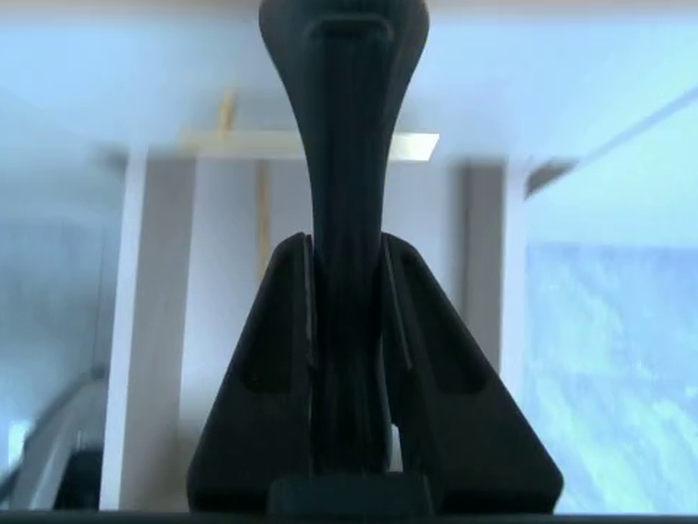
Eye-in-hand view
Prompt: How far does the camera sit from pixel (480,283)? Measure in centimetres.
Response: 48.6 centimetres from the camera.

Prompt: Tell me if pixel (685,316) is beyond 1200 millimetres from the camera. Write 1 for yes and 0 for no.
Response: 0

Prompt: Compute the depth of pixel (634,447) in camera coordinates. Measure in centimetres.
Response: Roughly 89.9 centimetres from the viewpoint.

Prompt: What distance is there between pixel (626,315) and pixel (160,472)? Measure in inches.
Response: Estimated: 33.1 inches.

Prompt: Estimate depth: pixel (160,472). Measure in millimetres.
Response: Approximately 494 millimetres.

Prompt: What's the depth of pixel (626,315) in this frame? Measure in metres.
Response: It's roughly 0.920 metres from the lens.

